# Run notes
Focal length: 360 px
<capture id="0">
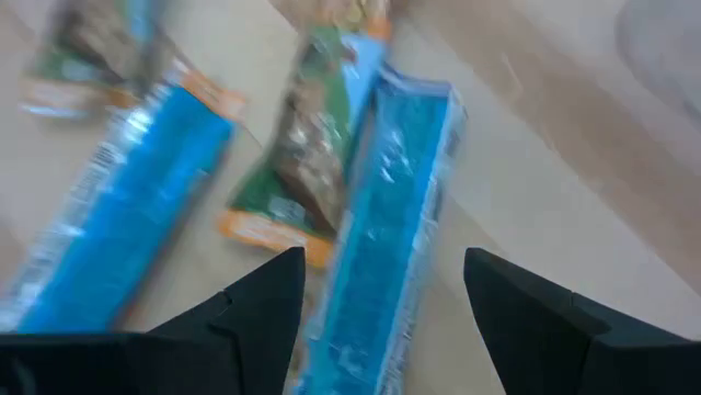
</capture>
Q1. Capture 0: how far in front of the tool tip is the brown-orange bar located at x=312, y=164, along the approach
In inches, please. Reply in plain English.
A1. 1.0 inches ahead.

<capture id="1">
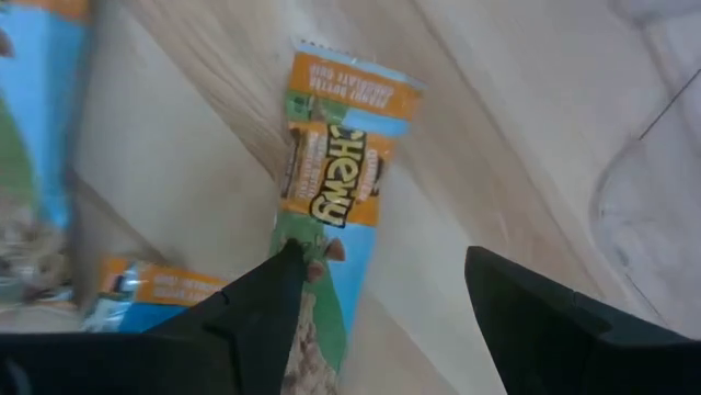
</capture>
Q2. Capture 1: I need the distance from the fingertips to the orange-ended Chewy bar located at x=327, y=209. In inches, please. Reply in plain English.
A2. Looks like 0.9 inches.

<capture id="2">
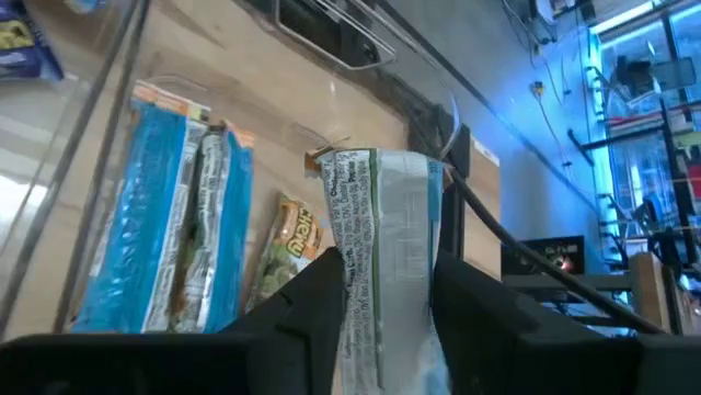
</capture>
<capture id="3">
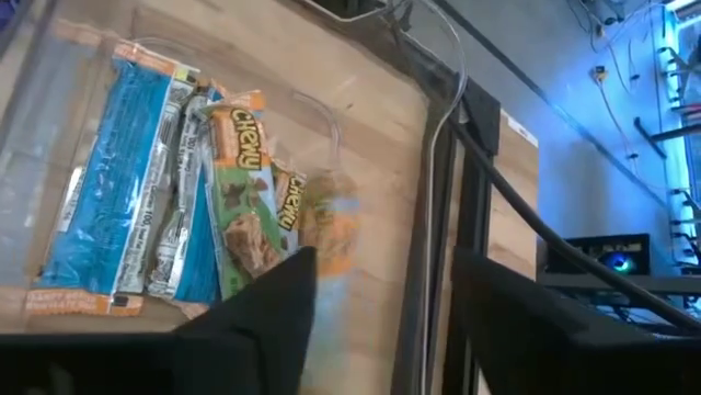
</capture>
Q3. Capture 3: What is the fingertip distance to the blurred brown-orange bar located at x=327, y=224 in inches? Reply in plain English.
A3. roughly 4.8 inches

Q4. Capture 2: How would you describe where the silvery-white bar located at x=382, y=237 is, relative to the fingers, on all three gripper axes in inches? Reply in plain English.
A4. 0.1 inches to the left, 0.5 inches up and 0.4 inches back in the gripper frame.

